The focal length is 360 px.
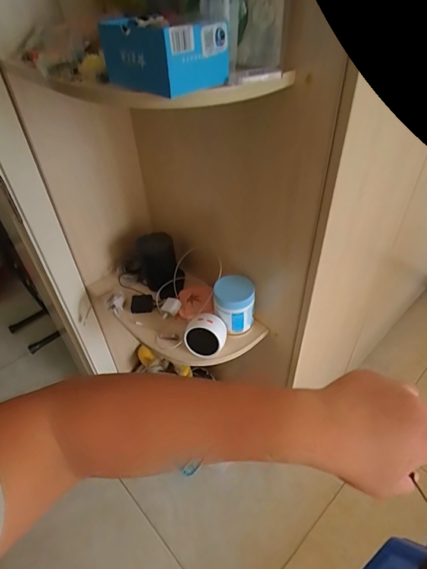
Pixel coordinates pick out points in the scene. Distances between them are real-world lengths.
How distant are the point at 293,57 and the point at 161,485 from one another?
125.2 centimetres

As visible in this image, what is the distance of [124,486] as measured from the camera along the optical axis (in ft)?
3.909

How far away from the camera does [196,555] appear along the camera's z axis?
1114 mm

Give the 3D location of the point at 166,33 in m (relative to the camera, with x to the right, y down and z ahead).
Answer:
(-0.051, -0.274, 0.388)

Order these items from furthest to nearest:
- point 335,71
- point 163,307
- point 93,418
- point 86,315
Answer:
point 86,315 → point 163,307 → point 335,71 → point 93,418

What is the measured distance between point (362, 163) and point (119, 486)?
1.205 m

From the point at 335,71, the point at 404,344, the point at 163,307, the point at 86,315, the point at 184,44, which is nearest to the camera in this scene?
the point at 184,44

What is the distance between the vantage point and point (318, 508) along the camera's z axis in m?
1.207

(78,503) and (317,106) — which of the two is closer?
(317,106)

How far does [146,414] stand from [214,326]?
1.835 ft

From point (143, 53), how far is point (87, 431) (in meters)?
0.416

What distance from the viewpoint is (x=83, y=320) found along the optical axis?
110.0 cm

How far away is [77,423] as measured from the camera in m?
0.250

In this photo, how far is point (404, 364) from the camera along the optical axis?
1.552 metres

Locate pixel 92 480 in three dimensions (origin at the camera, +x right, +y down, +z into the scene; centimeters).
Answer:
(-40.2, 65.4, 118.3)

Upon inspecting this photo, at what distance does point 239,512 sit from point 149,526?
29.8 centimetres

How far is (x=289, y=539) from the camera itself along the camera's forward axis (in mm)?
1155

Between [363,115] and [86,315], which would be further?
[86,315]

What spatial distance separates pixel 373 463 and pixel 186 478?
1118 mm

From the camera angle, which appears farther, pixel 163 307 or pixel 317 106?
pixel 163 307

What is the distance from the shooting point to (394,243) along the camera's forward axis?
0.975 metres

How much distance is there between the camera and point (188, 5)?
52.2cm

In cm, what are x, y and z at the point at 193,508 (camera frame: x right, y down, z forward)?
(-6.6, 74.5, 118.3)
